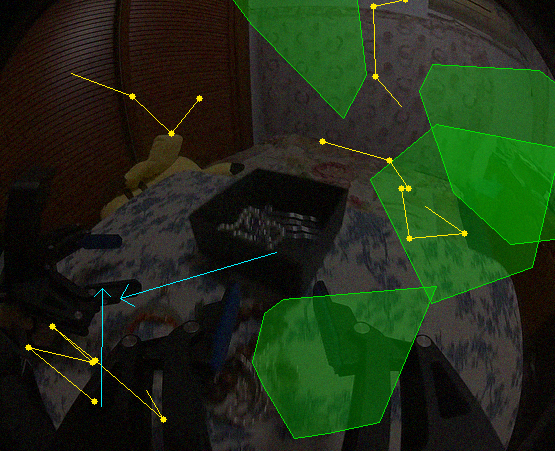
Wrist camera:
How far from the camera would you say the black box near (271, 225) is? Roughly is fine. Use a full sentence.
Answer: The distance from the camera to the black box near (271, 225) is 251 mm.
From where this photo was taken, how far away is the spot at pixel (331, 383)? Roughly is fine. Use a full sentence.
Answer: The range from the camera to the spot at pixel (331, 383) is 130 mm.
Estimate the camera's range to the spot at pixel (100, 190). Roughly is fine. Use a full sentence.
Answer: The spot at pixel (100, 190) has a depth from the camera of 637 mm.
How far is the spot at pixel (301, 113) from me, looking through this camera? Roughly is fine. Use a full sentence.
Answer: Relative to the camera, the spot at pixel (301, 113) sits at a depth of 1884 mm.
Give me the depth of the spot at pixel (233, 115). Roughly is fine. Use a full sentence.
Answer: The spot at pixel (233, 115) lies at roughly 1173 mm from the camera.
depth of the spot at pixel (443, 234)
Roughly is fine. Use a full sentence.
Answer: The z-distance from the camera to the spot at pixel (443, 234) is 661 mm.
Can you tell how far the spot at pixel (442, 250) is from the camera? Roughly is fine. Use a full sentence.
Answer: The depth of the spot at pixel (442, 250) is 223 mm.
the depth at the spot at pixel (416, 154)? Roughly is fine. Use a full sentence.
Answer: In this image, the depth of the spot at pixel (416, 154) is roughly 1559 mm.
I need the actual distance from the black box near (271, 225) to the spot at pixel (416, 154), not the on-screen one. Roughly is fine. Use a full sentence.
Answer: The direct distance between the black box near (271, 225) and the spot at pixel (416, 154) works out to 1976 mm.
